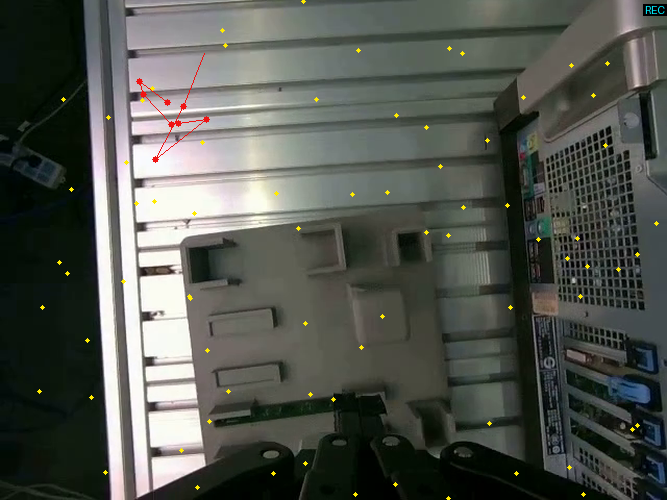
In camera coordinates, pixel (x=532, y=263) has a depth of 34.8 cm.
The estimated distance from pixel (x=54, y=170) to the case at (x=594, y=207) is 133.4 cm.
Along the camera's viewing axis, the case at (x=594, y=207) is 26.5 cm out.
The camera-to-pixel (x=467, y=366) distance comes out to 36.8 cm.
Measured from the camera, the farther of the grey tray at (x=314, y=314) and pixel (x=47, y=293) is pixel (x=47, y=293).
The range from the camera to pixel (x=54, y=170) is 116.3 cm.
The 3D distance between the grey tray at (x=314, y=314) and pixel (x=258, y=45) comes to 24.9 cm.
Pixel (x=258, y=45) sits 37.5 cm from the camera.
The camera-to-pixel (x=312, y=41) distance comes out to 37.6 cm.
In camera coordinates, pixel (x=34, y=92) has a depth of 118.8 cm.
